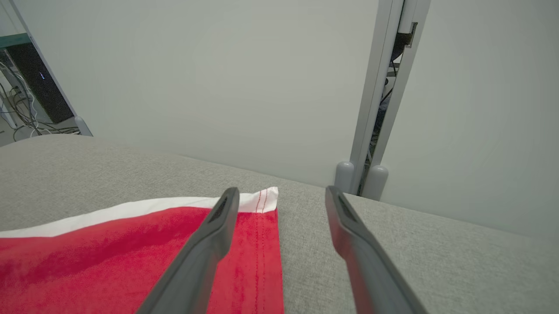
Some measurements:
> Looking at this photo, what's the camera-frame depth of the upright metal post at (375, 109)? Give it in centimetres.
Approximately 40.9 centimetres.
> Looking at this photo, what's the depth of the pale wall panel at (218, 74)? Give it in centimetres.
Approximately 49.2 centimetres.
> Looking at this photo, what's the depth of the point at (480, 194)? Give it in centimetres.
Approximately 42.2 centimetres.
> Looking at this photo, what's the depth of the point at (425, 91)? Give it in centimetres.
Approximately 35.2 centimetres.
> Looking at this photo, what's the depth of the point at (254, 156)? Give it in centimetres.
Approximately 58.1 centimetres.
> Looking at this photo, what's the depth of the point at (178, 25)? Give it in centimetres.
Approximately 45.6 centimetres.
